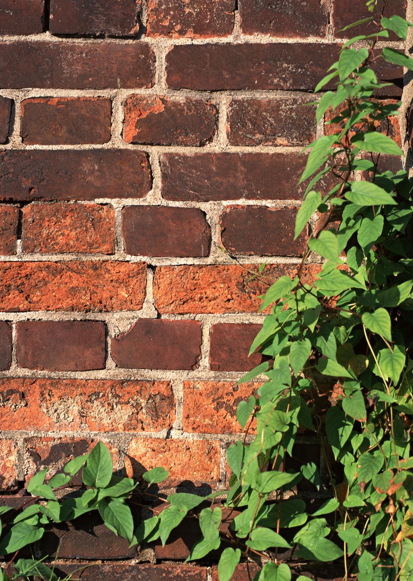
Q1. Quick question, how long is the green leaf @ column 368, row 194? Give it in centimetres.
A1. 5.2 centimetres

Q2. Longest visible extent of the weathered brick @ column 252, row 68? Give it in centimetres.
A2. 21.1 centimetres

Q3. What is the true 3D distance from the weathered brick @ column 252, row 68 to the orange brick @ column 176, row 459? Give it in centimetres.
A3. 49.5 centimetres

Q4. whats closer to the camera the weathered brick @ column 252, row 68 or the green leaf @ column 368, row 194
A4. the green leaf

